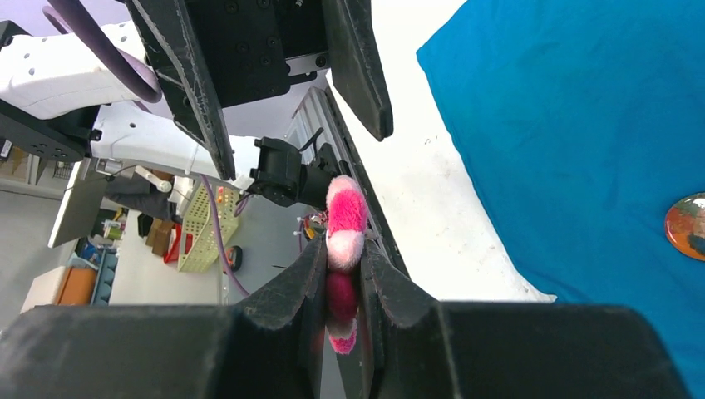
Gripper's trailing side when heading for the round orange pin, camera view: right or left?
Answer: left
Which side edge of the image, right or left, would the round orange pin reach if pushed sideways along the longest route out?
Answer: left
